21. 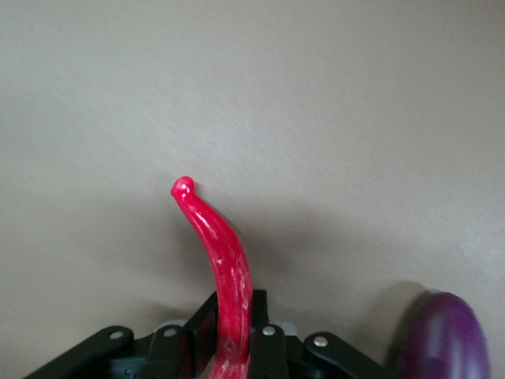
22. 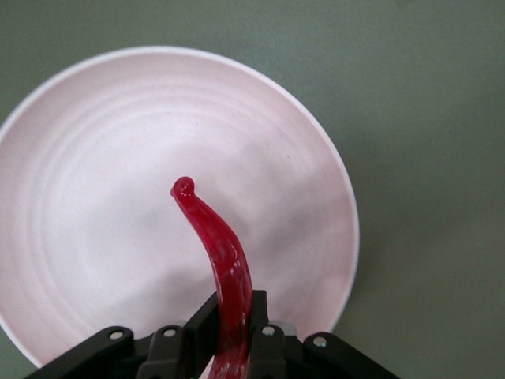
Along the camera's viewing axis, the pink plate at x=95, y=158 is 168 millimeters out.
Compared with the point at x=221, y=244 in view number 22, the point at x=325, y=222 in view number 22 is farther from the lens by 29 millimeters.
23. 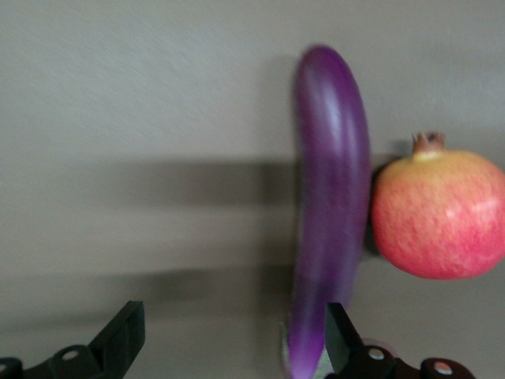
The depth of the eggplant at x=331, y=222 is 166 millimeters.
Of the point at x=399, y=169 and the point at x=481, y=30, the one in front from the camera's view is the point at x=399, y=169.
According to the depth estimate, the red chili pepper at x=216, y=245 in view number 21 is 143 millimeters from the camera.
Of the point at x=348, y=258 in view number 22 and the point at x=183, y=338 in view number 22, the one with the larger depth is the point at x=348, y=258 in view number 22.
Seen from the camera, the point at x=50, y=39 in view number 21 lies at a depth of 152 millimeters.
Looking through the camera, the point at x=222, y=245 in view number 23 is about 202 millimeters away.
